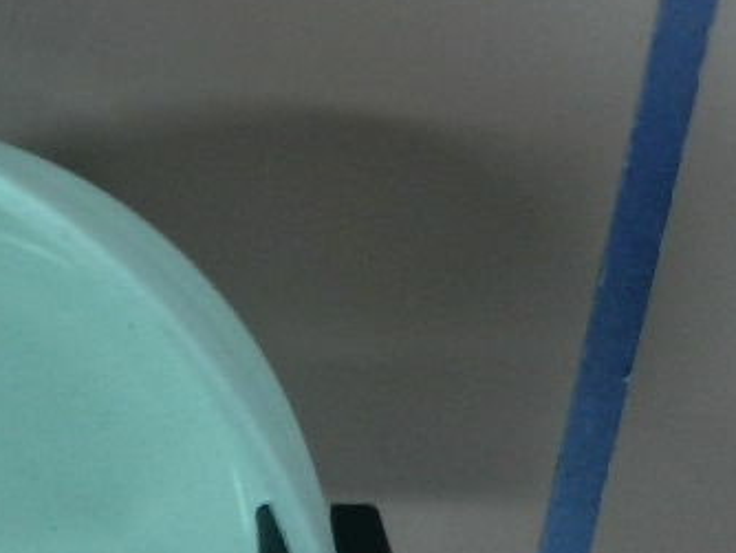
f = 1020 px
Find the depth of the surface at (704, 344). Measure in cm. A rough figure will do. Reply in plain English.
Somewhere near 21 cm.

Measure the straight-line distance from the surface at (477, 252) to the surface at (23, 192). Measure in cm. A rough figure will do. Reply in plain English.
About 9 cm.

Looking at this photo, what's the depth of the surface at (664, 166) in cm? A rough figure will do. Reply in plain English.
About 20 cm from the camera.

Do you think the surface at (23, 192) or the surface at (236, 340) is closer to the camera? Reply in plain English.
Going with the surface at (23, 192).

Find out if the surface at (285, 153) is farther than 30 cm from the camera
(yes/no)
No.

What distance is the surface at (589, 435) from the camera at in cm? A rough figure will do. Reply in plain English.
It's roughly 21 cm from the lens.

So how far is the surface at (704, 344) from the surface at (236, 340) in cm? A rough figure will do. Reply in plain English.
They're about 9 cm apart.

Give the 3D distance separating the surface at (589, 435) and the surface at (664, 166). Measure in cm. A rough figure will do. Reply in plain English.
Estimated: 6 cm.

